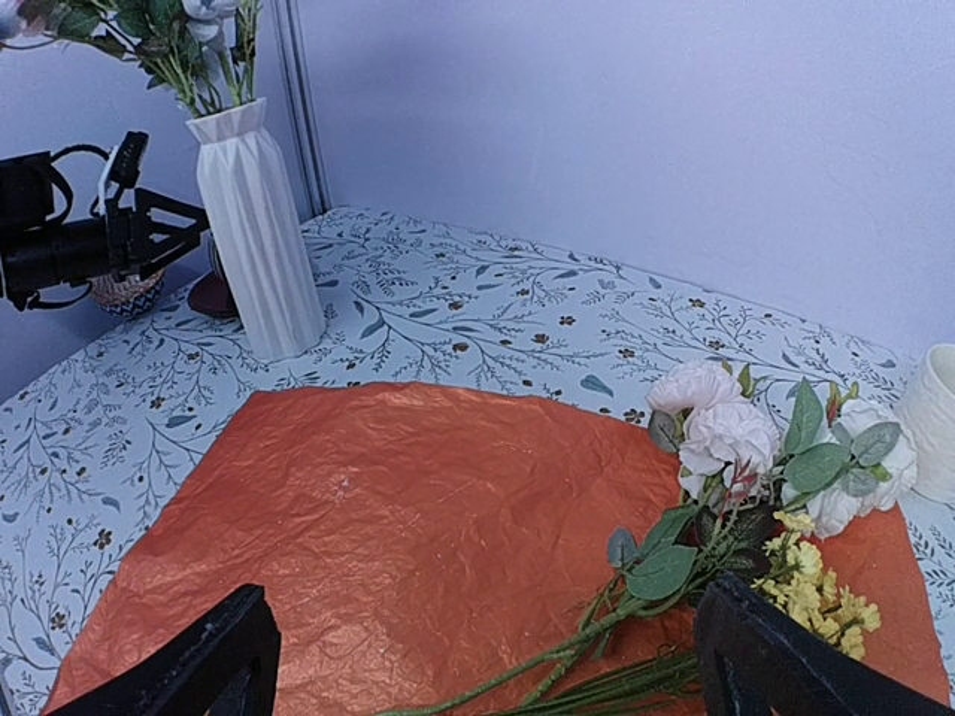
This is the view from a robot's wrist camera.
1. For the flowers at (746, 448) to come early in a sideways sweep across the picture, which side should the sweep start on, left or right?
Right
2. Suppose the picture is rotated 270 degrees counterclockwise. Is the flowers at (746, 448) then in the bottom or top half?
Bottom
